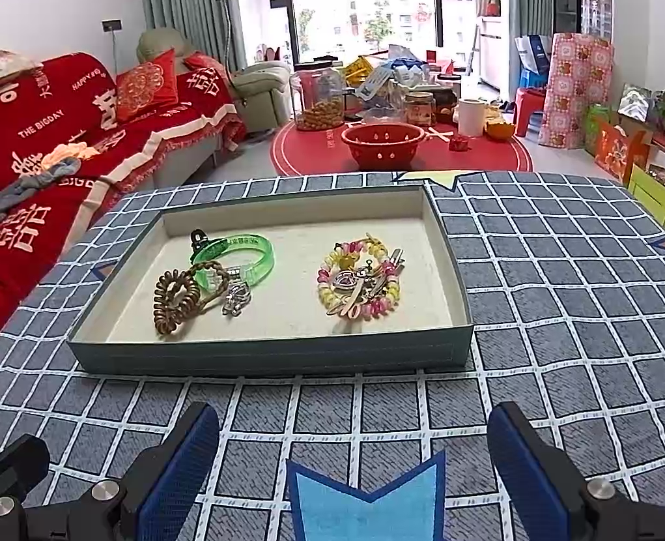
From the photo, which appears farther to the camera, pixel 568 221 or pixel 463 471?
pixel 568 221

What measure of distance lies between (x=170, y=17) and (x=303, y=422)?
3683mm

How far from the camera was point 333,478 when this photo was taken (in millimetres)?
193

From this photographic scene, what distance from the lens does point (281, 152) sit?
1040mm

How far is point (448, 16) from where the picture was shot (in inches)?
152.89

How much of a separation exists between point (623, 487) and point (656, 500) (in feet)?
0.083

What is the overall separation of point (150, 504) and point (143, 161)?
1533mm

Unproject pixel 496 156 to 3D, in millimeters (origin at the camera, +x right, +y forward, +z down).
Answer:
(395, 894, -284)

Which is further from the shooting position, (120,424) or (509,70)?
(509,70)

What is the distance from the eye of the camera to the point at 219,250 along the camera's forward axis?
0.381 metres

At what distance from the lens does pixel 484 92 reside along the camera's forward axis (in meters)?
3.675

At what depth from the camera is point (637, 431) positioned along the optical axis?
17.9cm

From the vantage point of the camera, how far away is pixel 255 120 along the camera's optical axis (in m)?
2.456

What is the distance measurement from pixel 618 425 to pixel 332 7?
4851 millimetres

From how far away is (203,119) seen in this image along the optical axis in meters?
1.881

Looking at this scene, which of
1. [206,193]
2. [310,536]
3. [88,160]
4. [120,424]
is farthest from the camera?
[88,160]

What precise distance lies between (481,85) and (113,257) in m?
4.554

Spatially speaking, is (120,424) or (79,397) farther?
(79,397)

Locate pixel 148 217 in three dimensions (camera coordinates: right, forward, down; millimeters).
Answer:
(-253, 510, -76)

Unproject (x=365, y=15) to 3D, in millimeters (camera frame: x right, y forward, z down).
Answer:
(341, 3923, -2930)

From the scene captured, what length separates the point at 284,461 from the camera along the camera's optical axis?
0.205 m

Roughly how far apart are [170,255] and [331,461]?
0.293m

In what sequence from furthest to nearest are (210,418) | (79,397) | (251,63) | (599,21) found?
(251,63) → (599,21) → (79,397) → (210,418)
